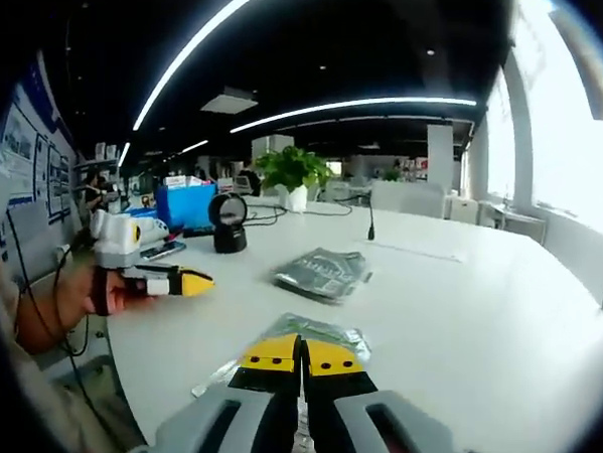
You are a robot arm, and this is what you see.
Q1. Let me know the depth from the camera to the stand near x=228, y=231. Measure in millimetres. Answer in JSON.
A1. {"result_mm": 466}

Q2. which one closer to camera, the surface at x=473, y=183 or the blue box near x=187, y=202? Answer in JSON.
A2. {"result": "blue box near x=187, y=202"}

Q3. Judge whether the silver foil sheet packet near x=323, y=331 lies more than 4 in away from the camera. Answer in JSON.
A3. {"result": true}

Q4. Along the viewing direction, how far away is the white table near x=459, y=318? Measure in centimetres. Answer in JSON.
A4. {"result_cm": 20.8}

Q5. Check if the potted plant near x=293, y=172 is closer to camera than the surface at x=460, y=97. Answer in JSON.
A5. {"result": true}

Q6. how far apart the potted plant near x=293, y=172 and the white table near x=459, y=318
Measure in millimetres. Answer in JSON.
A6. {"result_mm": 860}

